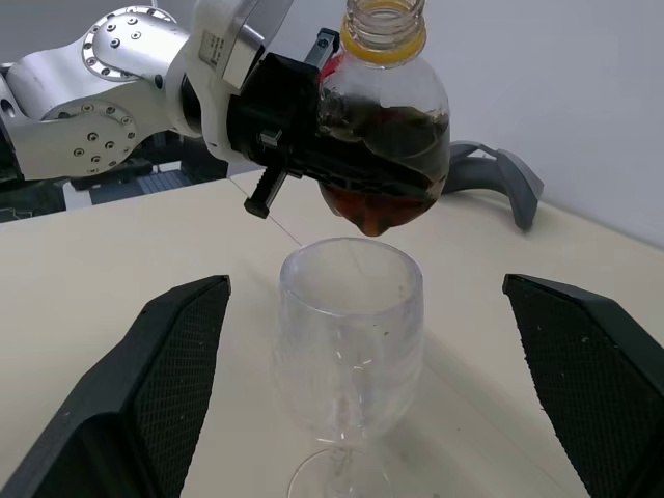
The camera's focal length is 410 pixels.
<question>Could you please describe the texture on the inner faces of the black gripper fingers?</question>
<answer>The inner faces have a fine, grid-like textured pattern.</answer>
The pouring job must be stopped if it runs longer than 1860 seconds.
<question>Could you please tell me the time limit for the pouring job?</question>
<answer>1860 seconds</answer>
<question>For my depth test, please say which of the surface at (506, 261) and the dark reddish-brown drink @ (390, 215) is the farther object.</question>
<answer>The surface at (506, 261).</answer>
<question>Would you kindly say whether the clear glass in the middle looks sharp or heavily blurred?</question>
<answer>Fairly sharp</answer>
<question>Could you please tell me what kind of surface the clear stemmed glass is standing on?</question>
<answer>A plain, cream-coloured tabletop</answer>
